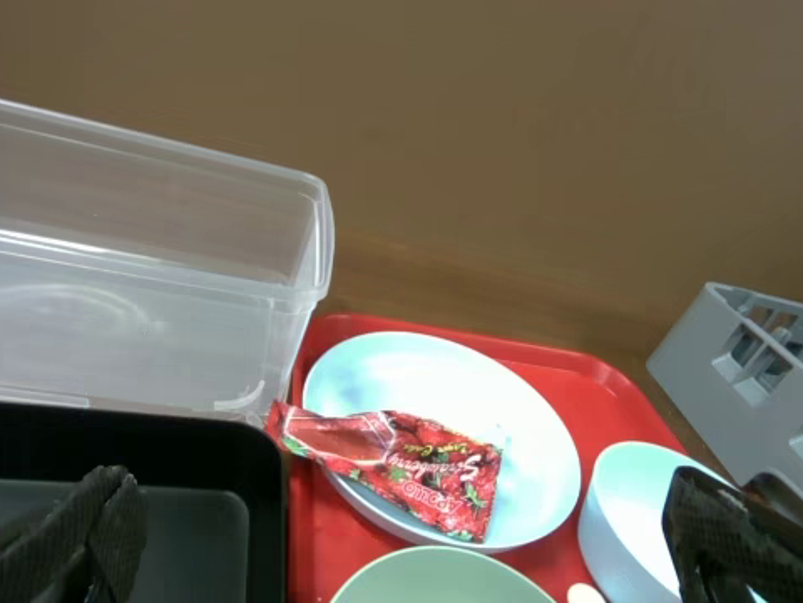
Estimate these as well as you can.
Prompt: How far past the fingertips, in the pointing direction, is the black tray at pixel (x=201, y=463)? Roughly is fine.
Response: Around 14 cm to go.

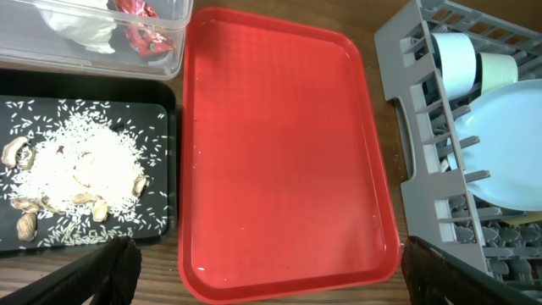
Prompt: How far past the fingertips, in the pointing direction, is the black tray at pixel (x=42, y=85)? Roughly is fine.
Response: Around 23 cm to go.

